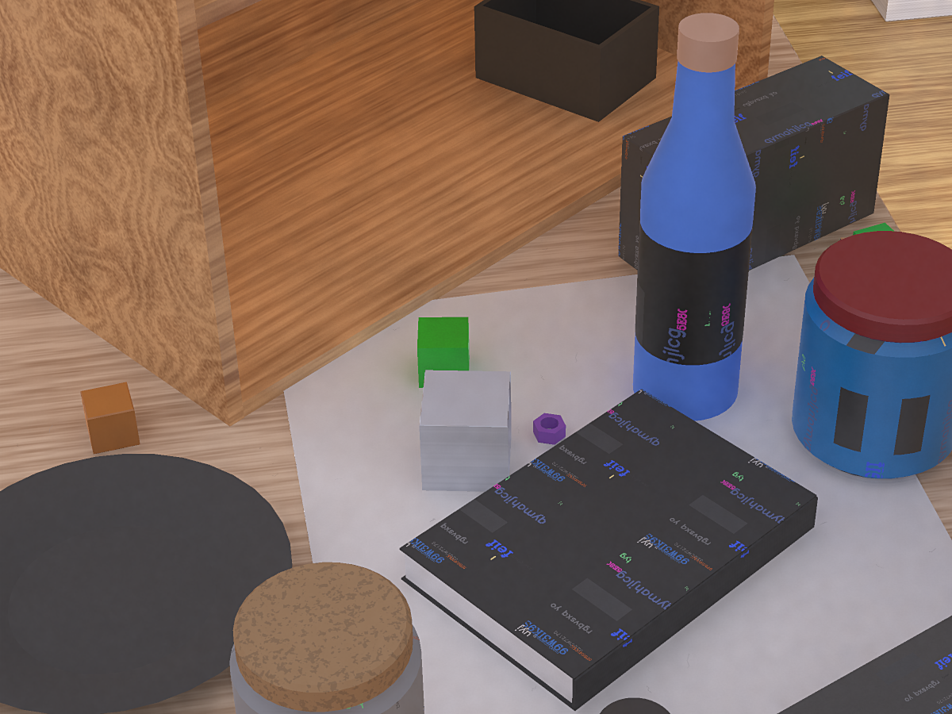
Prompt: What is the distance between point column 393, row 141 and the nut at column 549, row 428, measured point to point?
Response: about 30.6 cm

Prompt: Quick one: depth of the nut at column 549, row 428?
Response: about 106.6 cm

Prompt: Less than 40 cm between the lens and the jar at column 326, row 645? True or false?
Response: false

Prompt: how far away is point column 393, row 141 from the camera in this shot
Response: about 128.9 cm

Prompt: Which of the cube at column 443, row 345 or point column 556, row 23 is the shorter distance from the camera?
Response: the cube at column 443, row 345

